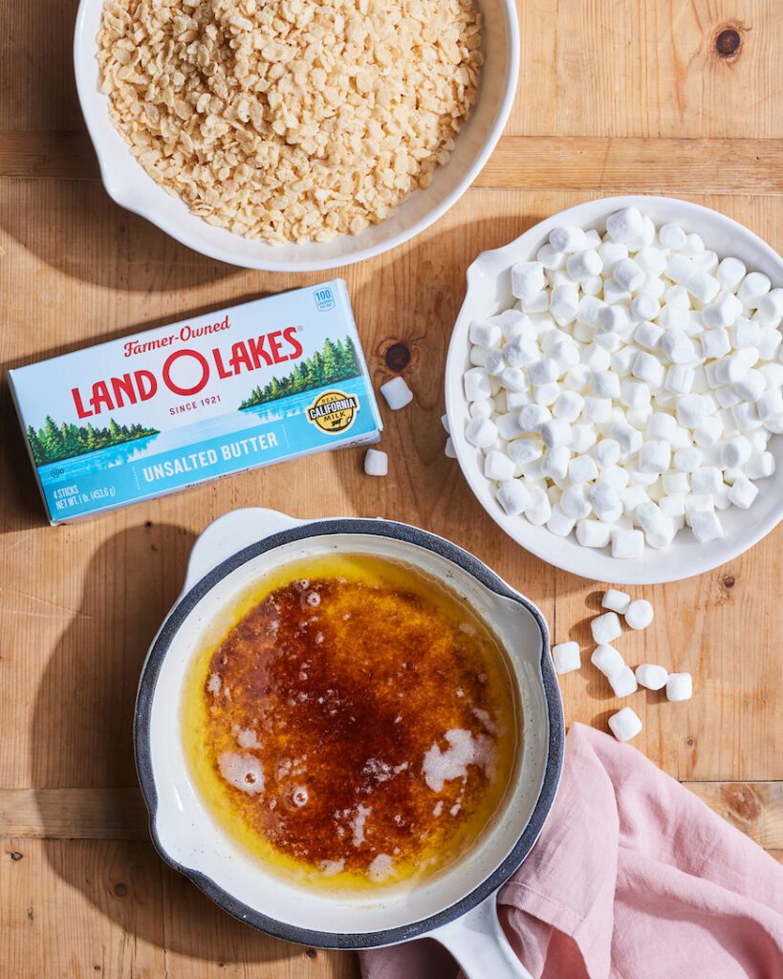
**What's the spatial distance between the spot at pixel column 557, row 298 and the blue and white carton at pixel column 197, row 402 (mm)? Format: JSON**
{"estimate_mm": 174}

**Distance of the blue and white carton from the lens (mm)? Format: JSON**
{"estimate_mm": 626}

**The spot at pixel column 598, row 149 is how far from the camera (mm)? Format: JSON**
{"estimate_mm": 663}

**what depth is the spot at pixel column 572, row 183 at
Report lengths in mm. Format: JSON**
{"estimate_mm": 662}

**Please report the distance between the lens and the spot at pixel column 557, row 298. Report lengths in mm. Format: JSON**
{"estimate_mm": 626}

